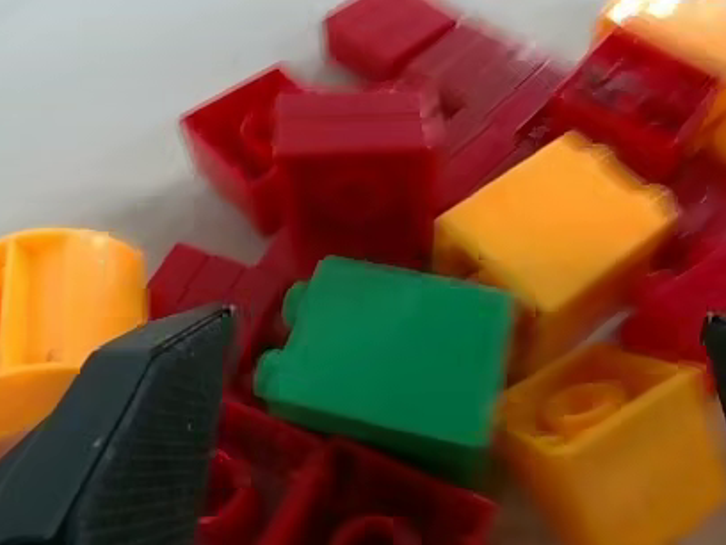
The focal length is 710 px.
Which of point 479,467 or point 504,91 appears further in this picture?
point 504,91

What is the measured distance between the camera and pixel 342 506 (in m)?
0.121

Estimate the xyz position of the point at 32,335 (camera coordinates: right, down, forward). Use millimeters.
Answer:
(-55, 11, 122)

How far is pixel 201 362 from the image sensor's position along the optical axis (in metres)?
0.090

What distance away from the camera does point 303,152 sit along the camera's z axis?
128 millimetres

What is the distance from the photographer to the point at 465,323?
0.119 meters

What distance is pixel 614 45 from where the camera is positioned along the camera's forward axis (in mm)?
168

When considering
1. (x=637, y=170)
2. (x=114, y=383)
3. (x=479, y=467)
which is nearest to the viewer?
(x=114, y=383)

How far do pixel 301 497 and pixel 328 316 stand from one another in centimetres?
3.1

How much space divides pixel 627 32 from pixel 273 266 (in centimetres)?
10.3

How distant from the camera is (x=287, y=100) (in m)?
0.136

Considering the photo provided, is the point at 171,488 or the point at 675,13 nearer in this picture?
the point at 171,488

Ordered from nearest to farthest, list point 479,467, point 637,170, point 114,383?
point 114,383
point 479,467
point 637,170

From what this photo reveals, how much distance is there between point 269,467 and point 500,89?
11.0 centimetres

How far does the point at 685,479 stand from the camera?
0.366 feet

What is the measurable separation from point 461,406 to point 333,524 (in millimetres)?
31

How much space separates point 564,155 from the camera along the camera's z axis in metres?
0.145

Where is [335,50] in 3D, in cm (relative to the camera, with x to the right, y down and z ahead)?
(-0.8, -6.3, 20.3)

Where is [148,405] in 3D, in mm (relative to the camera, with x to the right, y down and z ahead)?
(-22, 14, 73)

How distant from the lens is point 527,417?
4.80 inches

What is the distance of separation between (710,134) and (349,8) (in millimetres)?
104

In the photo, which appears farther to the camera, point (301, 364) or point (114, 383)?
point (301, 364)

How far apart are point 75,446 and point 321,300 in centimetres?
6.4
